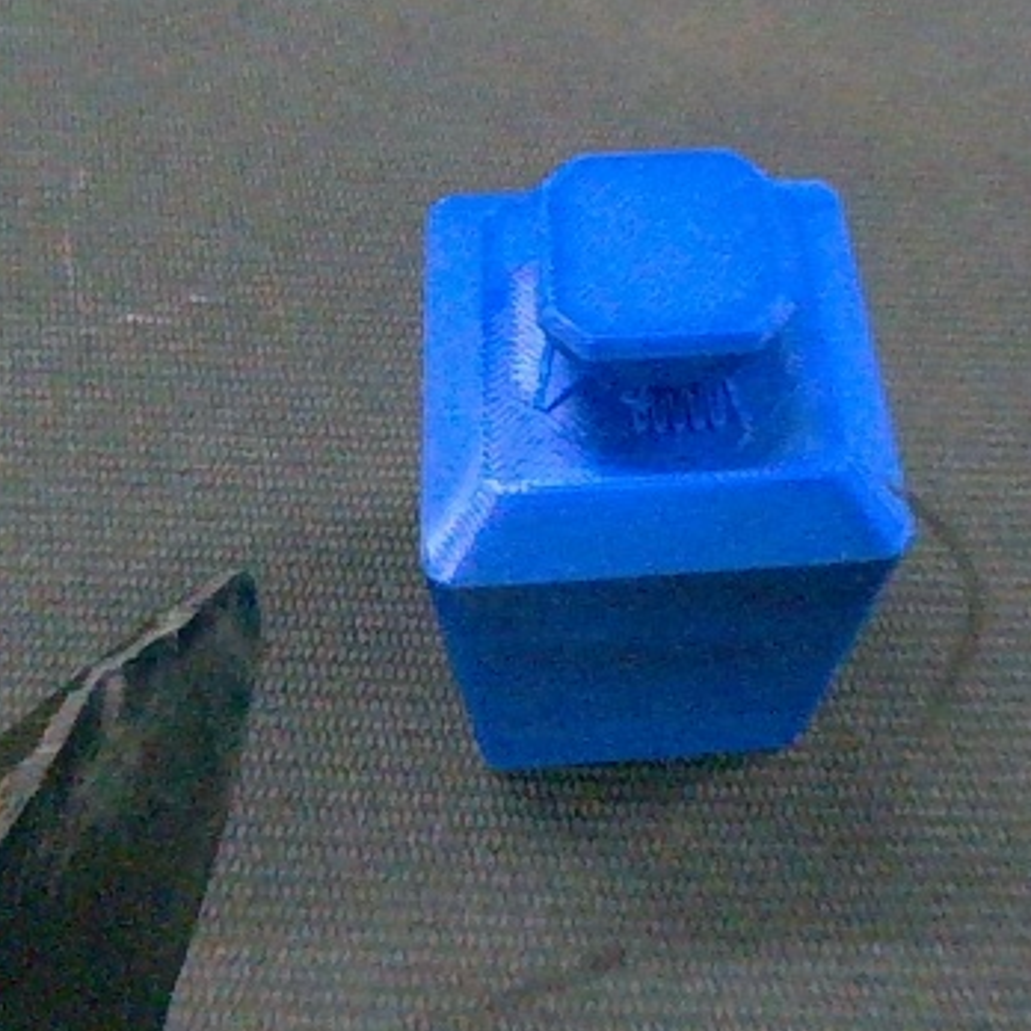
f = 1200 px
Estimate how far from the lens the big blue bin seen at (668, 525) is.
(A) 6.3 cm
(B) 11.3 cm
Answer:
(B)
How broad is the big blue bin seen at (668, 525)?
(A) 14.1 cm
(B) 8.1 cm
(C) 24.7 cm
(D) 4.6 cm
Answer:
(D)
